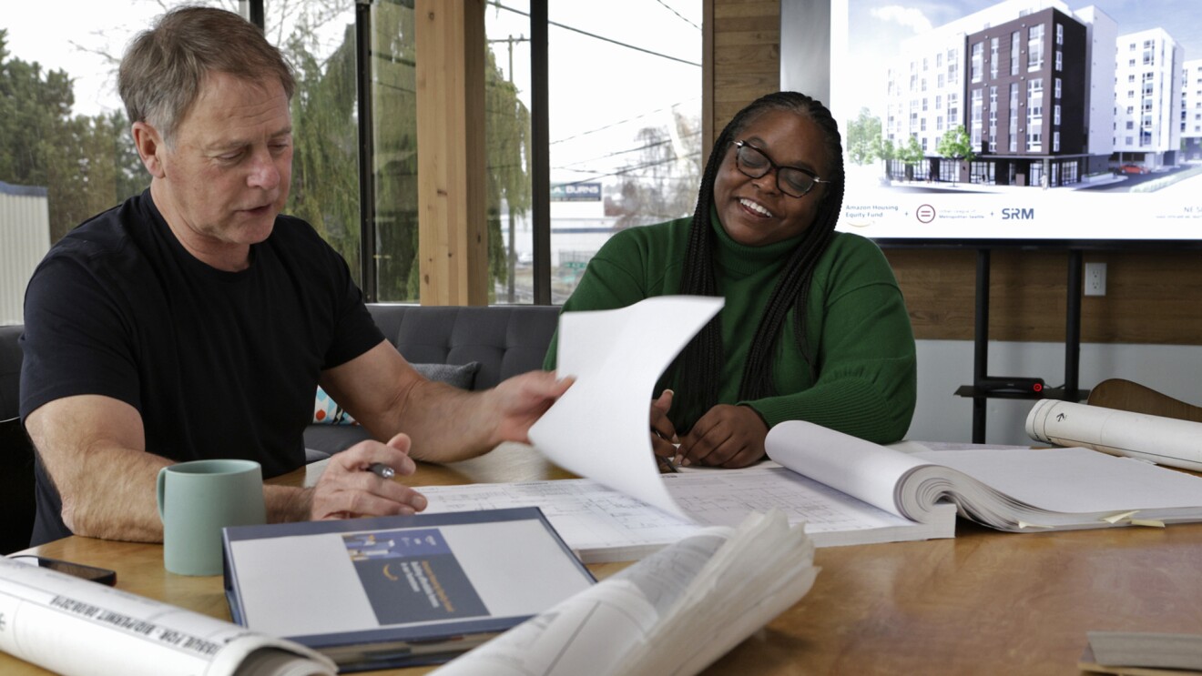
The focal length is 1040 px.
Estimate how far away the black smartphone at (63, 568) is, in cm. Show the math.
Edges: (10, 555), (116, 581)
Actual size across the line of sight ≈ 8.1 cm
Apparent size = √((116 − 10)² + (581 − 555)²) = 109 px
Distance from the camera = focal length × actual size ÷ apparent size = 1040 × 8.1 ÷ 109 = 77.3 cm
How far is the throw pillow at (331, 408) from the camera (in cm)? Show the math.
Edges: (312, 421), (356, 421)
Actual size across the line of sight ≈ 13.9 cm
Apparent size = 356 − 312 = 44 px
Distance from the camera = focal length × actual size ÷ apparent size = 1040 × 13.9 ÷ 44 = 328.5 cm
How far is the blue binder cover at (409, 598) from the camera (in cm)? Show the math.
Edges: (228, 607), (594, 579)
Actual size across the line of sight ≈ 24.5 cm
Apparent size = √((594 − 228)² + (607 − 579)²) = 367 px
Distance from the camera = focal length × actual size ÷ apparent size = 1040 × 24.5 ÷ 367 = 69.4 cm
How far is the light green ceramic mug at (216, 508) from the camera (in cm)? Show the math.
Edges: (211, 460), (211, 576)
Actual size across the line of sight ≈ 9.3 cm
Apparent size = 576 − 460 = 116 px
Distance from the camera = focal length × actual size ÷ apparent size = 1040 × 9.3 ÷ 116 = 83.4 cm
